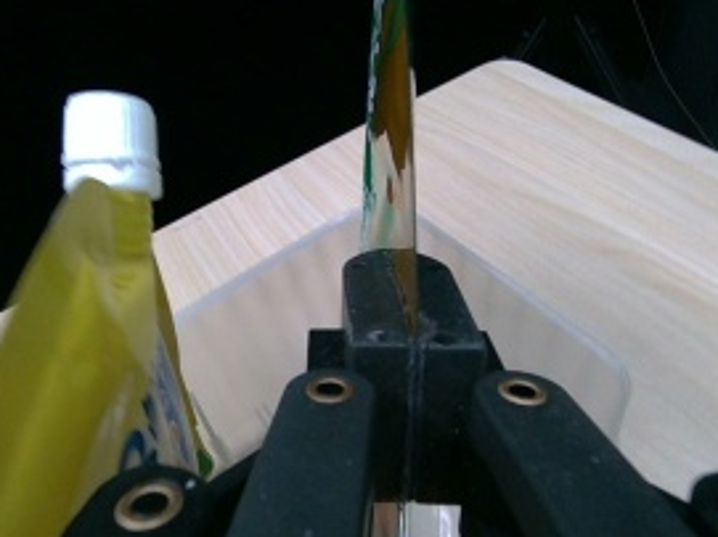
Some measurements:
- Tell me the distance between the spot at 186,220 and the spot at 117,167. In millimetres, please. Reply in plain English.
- In the real scene, the spot at 186,220 and the spot at 117,167 are separated by 290 millimetres, point to point.
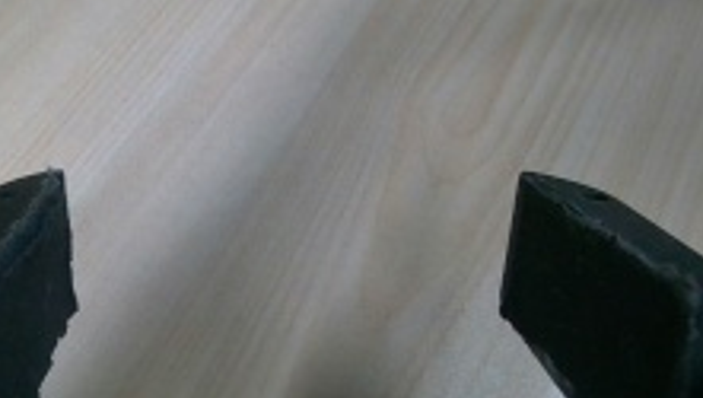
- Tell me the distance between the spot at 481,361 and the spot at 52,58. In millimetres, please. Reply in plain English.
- In the real scene, the spot at 481,361 and the spot at 52,58 are separated by 126 millimetres, point to point.
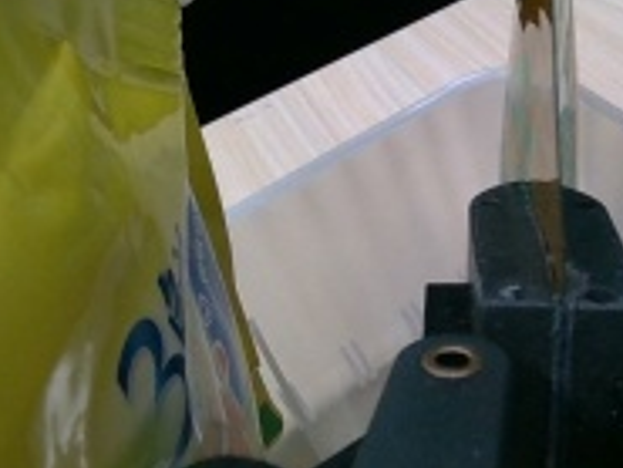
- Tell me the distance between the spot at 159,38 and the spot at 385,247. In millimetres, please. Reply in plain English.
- In the real scene, the spot at 159,38 and the spot at 385,247 are separated by 163 millimetres, point to point.
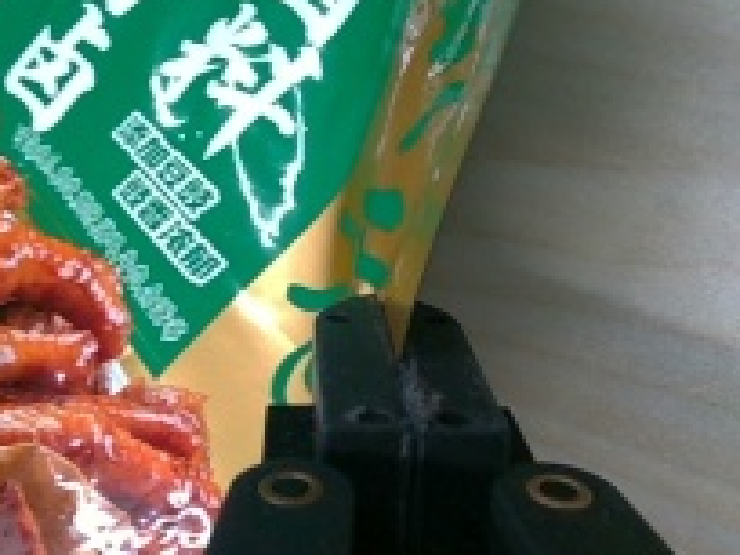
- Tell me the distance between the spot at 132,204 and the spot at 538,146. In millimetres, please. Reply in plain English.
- In the real scene, the spot at 132,204 and the spot at 538,146 are separated by 69 millimetres, point to point.
